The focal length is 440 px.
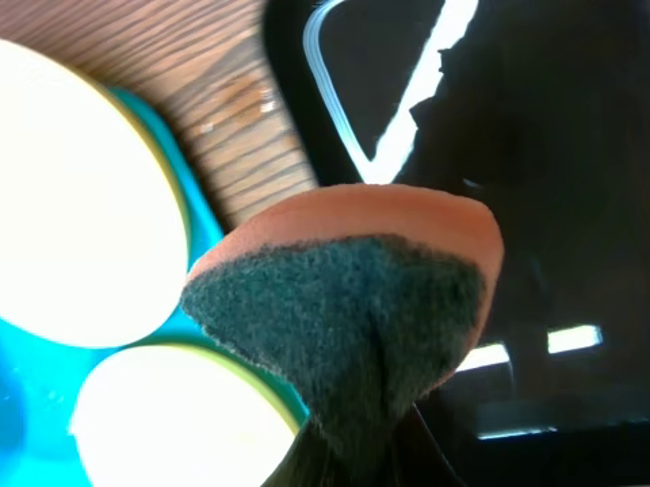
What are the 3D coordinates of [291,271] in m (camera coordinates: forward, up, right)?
(0.070, -0.004, -0.005)

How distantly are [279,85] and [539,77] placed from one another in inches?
4.42

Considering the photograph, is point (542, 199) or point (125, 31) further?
point (125, 31)

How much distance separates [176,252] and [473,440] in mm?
209

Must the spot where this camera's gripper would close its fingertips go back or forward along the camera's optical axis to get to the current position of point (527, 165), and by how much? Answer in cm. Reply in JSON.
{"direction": "forward", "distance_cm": 10.2}

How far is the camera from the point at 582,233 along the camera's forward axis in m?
0.20

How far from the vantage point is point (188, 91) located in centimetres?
23.9

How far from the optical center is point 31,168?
0.888ft

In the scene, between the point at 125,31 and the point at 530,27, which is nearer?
the point at 530,27

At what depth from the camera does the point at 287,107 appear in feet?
0.62

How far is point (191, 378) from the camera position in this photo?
11.85 inches

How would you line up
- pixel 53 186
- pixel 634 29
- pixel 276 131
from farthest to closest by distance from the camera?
pixel 53 186, pixel 276 131, pixel 634 29

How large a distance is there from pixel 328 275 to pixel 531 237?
173 millimetres

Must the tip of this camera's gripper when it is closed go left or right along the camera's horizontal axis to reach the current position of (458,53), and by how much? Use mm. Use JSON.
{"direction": "right", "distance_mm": 51}

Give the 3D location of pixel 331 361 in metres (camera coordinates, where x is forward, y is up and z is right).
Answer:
(0.066, -0.018, 0.001)

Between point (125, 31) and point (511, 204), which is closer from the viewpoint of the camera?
point (511, 204)

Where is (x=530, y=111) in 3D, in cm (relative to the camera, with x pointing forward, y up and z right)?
(18.8, 5.9, 9.2)

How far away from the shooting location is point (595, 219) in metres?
0.20

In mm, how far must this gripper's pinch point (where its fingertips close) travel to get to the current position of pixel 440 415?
187

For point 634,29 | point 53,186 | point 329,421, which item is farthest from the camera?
point 53,186

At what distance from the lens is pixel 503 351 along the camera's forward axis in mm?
234

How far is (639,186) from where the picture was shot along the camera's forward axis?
18.5 centimetres

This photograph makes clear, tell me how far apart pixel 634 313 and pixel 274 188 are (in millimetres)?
197

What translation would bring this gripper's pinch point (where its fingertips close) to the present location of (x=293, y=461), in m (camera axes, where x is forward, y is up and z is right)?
(-0.031, 0.003, -0.013)

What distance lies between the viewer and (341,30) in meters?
0.20

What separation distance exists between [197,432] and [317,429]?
288 millimetres

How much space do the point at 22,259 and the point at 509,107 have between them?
1.026ft
